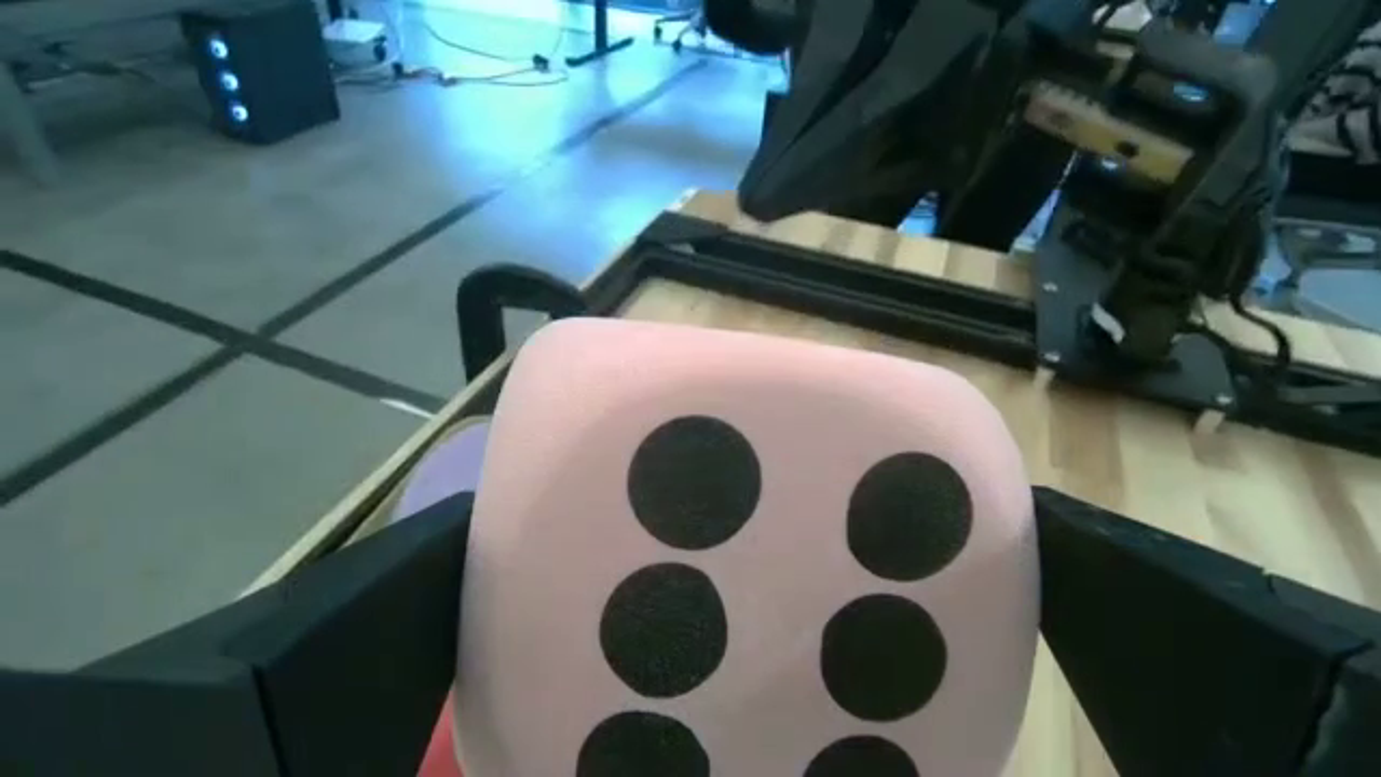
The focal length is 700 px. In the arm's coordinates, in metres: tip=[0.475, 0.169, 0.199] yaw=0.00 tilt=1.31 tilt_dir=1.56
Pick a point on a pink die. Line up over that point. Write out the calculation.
Pink die: pixel (749, 603)
Spot straight below the gripper: (760, 517)
Error right in the picture ~ -0.003 m
Error up in the picture ~ -0.022 m
Picture right, in the arm's axes = (cos(yaw), sin(yaw)) = (cos(0.00), sin(0.00)) = (1.000, 0.000)
Picture up, in the arm's axes = (-sin(yaw), cos(yaw)) = (0.000, 1.000)
Move = error right * picture right + error up * picture up = -0.003 * (1.000, 0.000) + (-0.022) * (0.000, 1.000) = (-0.003, -0.022) m
New position = tip + move = (0.475, 0.169) + (-0.003, -0.022) = (0.472, 0.147) m
Distance to move = sqrt((-0.003)**2 + (-0.022)**2) = 0.022 m
Lined up to begin with (within 0.02 m)? 0.022 >= 0.02, so no
